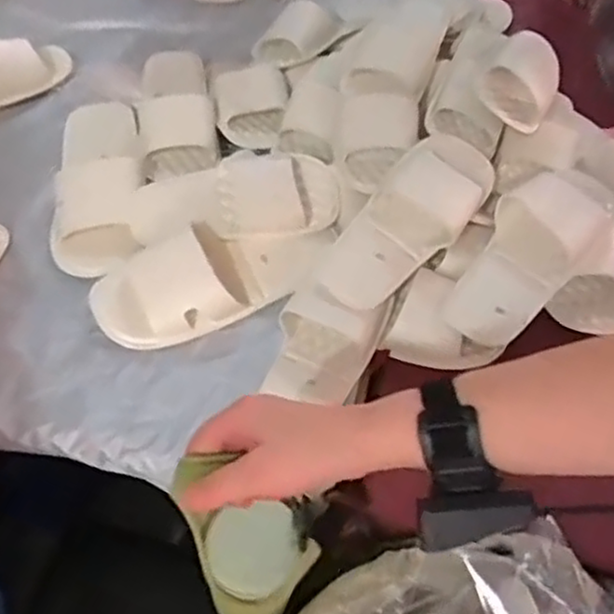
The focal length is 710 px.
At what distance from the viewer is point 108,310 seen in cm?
78.5

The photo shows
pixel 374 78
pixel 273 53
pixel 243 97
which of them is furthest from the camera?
pixel 273 53

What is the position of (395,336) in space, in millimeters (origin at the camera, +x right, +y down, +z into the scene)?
(94, 31, 741)

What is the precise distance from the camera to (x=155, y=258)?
78.5 centimetres

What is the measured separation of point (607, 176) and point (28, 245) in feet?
2.314

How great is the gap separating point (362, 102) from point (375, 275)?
0.231 m

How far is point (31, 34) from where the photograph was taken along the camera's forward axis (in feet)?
3.787

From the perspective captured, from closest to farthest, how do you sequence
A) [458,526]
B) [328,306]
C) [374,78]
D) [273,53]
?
[458,526] < [328,306] < [374,78] < [273,53]

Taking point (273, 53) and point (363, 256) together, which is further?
point (273, 53)

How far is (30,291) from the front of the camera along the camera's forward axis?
84.7 cm

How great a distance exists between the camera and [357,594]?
0.581 metres

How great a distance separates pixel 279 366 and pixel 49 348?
9.70 inches

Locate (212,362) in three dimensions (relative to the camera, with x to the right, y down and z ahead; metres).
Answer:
(-0.097, 0.058, 0.764)

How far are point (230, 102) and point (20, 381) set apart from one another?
0.437 metres

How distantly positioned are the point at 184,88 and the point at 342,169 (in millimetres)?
319

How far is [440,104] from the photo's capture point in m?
0.844

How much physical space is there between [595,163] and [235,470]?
0.635 m

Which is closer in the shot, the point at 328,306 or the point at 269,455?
the point at 269,455

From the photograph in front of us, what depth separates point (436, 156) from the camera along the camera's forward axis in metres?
0.780

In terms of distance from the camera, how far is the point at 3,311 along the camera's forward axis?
0.825 m

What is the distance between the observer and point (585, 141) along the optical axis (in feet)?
2.841

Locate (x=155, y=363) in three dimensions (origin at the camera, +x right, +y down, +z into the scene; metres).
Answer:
(-0.158, 0.059, 0.767)
